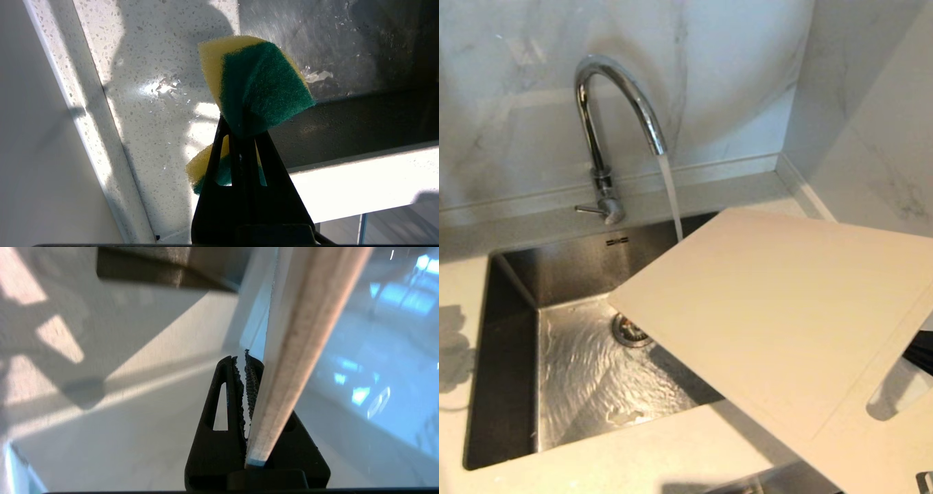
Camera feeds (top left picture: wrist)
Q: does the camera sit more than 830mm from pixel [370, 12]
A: No
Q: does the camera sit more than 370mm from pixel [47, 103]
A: No
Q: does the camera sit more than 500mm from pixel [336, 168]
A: No
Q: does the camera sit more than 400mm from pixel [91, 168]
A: No
